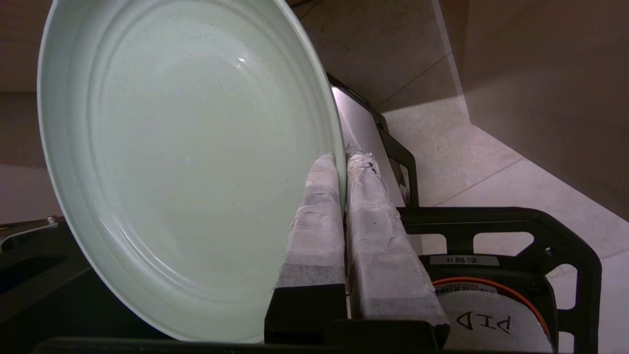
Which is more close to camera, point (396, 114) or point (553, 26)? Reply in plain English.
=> Of point (396, 114) and point (553, 26), the shallower in depth is point (553, 26).
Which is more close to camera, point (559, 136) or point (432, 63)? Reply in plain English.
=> Of point (559, 136) and point (432, 63), the shallower in depth is point (559, 136).
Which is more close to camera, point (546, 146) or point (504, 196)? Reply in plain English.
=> Of point (546, 146) and point (504, 196), the shallower in depth is point (546, 146).
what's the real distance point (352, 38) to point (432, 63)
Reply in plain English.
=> The straight-line distance between point (352, 38) and point (432, 63) is 231 millimeters.
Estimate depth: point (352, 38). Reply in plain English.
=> From the lens, point (352, 38) is about 893 millimeters away.
